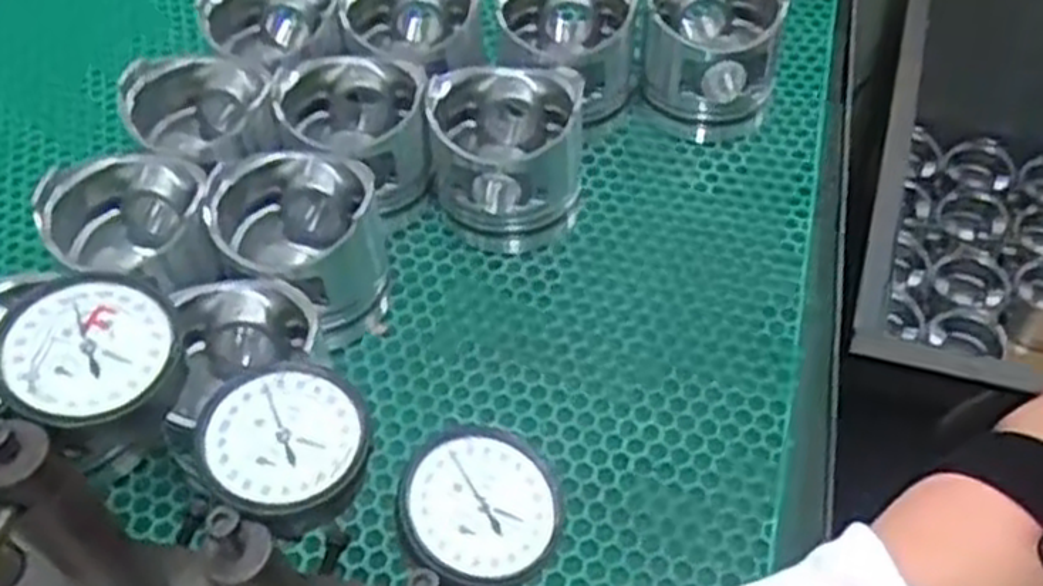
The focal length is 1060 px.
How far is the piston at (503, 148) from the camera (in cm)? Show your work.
Endpoints: (503, 66), (503, 253)
Real size ≈ 11.7 cm
Size in the image = 253 - 66 = 187 px
Distance from the camera = focal length · real size / size in the image = 1060 · 11.7 / 187 = 66.3 cm
